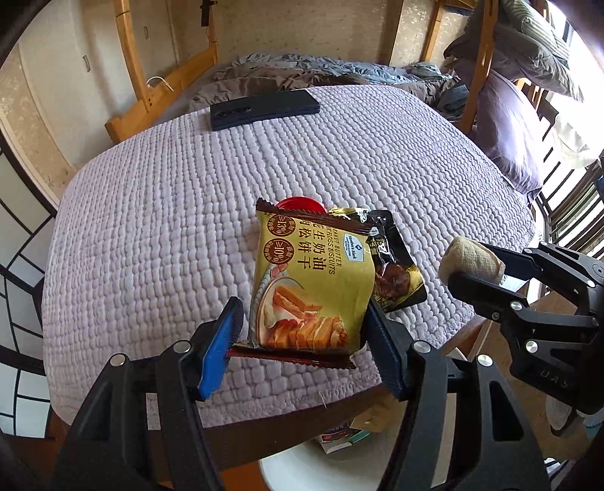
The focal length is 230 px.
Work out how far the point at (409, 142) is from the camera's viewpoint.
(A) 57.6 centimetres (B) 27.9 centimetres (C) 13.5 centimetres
B
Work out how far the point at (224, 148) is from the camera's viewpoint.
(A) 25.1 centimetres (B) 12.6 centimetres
A
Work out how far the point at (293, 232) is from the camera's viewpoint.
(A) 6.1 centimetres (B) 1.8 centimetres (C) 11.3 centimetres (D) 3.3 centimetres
C
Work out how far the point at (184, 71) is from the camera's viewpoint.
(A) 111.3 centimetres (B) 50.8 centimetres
A
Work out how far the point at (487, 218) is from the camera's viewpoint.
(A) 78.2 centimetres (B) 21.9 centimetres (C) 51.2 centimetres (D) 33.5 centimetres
B
